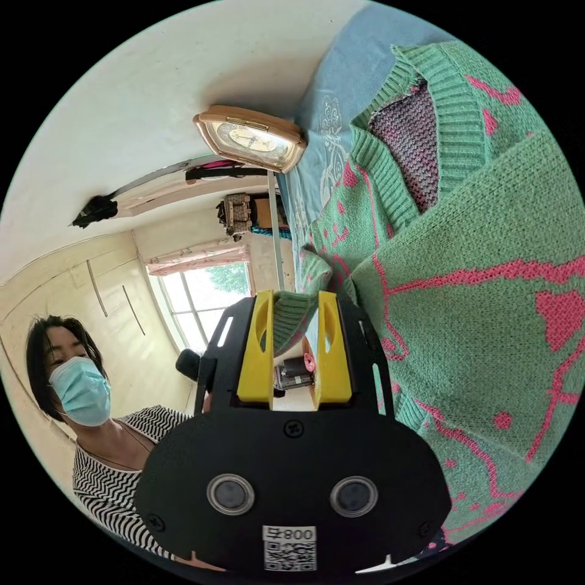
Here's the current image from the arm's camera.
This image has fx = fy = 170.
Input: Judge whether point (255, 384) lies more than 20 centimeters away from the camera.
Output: No.
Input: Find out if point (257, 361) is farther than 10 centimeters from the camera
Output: No.
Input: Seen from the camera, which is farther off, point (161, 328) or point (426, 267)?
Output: Point (161, 328).
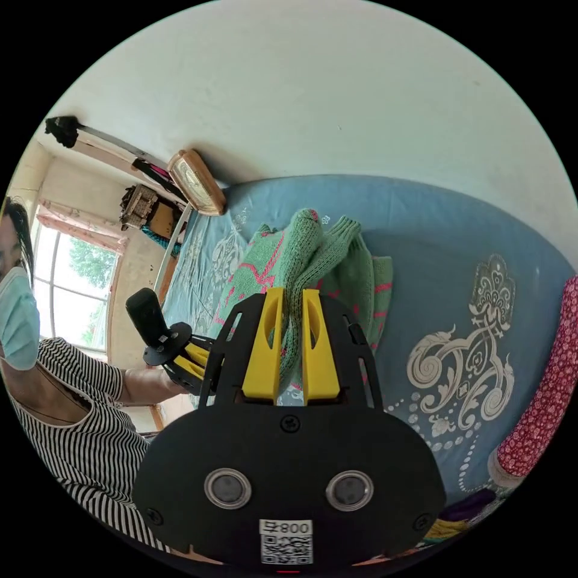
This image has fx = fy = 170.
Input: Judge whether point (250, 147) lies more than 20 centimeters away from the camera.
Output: Yes.
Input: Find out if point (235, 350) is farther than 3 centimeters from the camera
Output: Yes.
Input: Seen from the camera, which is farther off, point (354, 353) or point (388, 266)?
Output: Point (388, 266).
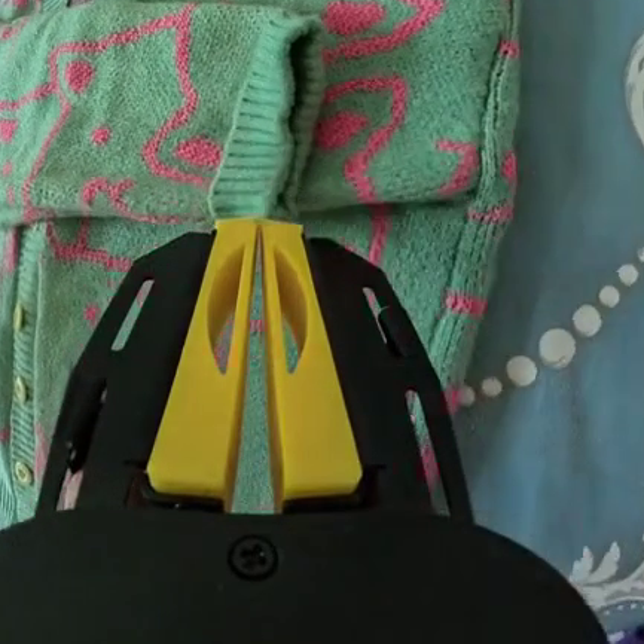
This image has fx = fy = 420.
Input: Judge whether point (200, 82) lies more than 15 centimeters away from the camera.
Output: Yes.
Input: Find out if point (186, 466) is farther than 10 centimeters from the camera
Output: No.
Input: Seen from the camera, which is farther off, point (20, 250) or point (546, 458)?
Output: Point (20, 250).
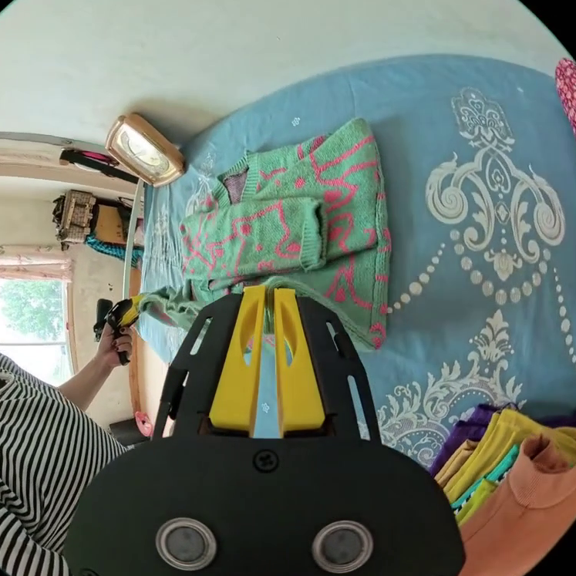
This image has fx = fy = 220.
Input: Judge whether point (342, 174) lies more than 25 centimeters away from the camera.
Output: Yes.
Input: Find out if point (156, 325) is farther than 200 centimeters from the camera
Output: No.
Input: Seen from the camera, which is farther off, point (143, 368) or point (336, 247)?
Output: Point (143, 368).
